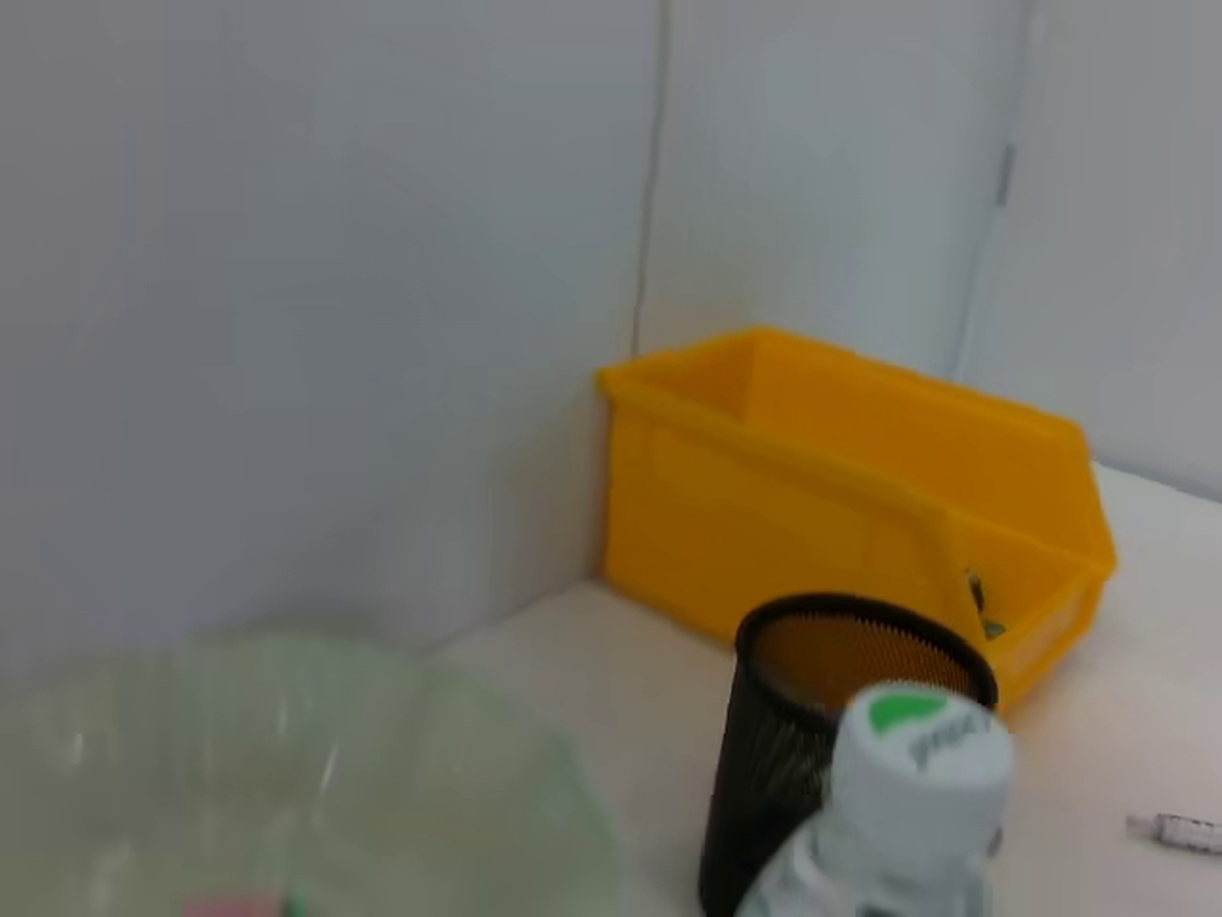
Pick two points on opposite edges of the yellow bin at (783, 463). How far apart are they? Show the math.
True span ~ 24.3 cm
Opposite edges: (610, 453), (1114, 568)
Span in pixels = sqrt((1114 - 610)**2 + (568 - 453)**2) = 517 px
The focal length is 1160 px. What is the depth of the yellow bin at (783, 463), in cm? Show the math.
Depth = focal length * true span / span in pixels = 1160 * 24.3 / 517 = 54.5 cm
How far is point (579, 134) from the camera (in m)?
0.495
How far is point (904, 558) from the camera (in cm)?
47.3
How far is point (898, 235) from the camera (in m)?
0.753
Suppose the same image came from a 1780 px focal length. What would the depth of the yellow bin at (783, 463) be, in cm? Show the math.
Depth = focal length * true span / span in pixels = 1780 * 24.3 / 517 = 83.7 cm
